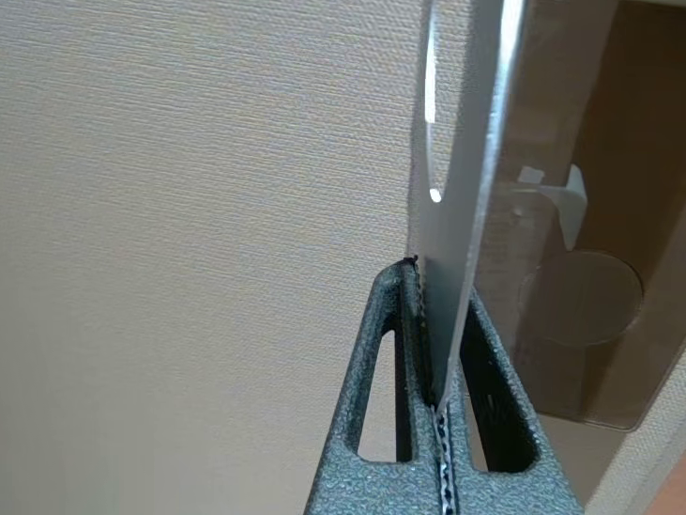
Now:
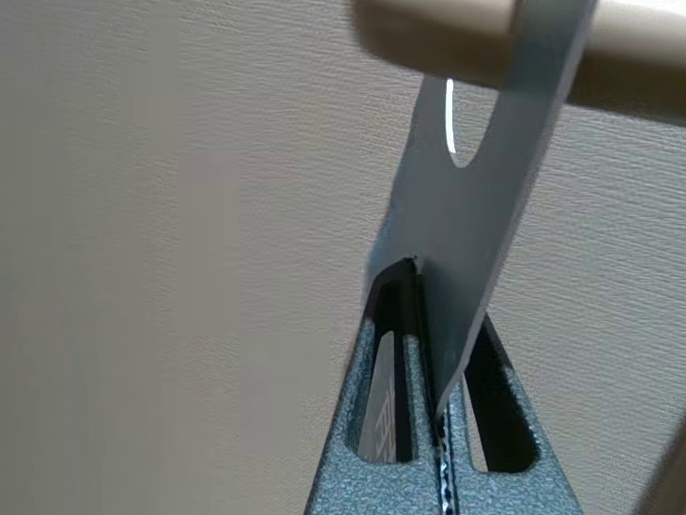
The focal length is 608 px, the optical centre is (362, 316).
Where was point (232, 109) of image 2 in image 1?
[39, 14]
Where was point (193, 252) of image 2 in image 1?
[43, 157]
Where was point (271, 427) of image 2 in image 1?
[155, 303]
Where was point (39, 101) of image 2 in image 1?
out of view
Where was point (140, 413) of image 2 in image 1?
[37, 314]
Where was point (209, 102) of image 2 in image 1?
[16, 10]
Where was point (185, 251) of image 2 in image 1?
[35, 157]
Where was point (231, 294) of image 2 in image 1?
[87, 190]
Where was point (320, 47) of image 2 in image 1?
out of view
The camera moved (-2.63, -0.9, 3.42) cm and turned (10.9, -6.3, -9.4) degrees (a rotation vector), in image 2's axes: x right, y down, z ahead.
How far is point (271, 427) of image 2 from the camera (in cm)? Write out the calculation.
Match in image 1: (155, 303)
Lens distortion: small
Corrected for the turn = (155, 303) rotated by (-10.9, 6.3, 9.4) degrees = (221, 390)
Parallax in x = 221 − 271 = -50 px
Pixels from centre = 221 − 362 = -141 px
Depth = (focal length × move right − pixels from centre × move ahead) ÷ parallax = (608 × (-2.63) − (-141) × 3.42) ÷ (-50) = (-1599.04 − (-482.22)) ÷ (-50) = -1116.82 ÷ (-50) = 22.3 cm
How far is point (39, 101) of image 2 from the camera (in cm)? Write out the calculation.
Match in image 1: out of view, so can't triangulate
Estimated depth ≈ 19.7 cm
